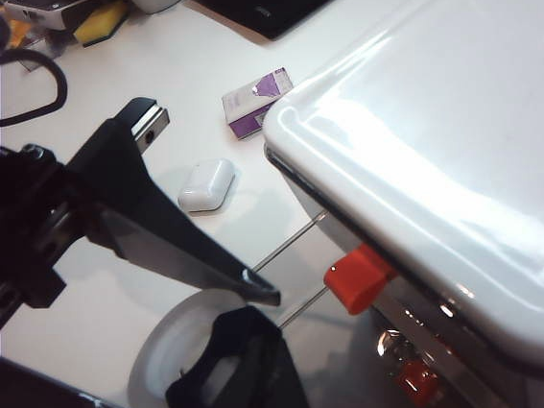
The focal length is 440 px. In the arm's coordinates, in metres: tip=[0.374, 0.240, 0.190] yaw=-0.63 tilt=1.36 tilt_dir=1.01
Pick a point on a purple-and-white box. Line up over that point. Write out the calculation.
Purple-and-white box: at (246, 104)
Spot straight below the gripper: (277, 363)
Gap right in the picture: about -0.112 m
Gap up in the picture: about 0.330 m
Picture right, in the arm's axes = (cos(yaw), sin(yaw)) = (cos(-0.63), sin(-0.63)) = (0.808, -0.589)
Picture up, in the arm's axes = (-sin(yaw), cos(yaw)) = (0.589, 0.808)
Move = gap right * picture right + gap up * picture up = -0.112 * (0.808, -0.589) + 0.330 * (0.589, 0.808) = (0.104, 0.333) m
New position = tip + move = (0.374, 0.240) + (0.104, 0.333) = (0.478, 0.573) m
Distance to move = sqrt(0.104^2 + 0.333^2) = 0.349 m
Lined up before moving (within 0.02 m)? 0.349 >= 0.02, so no
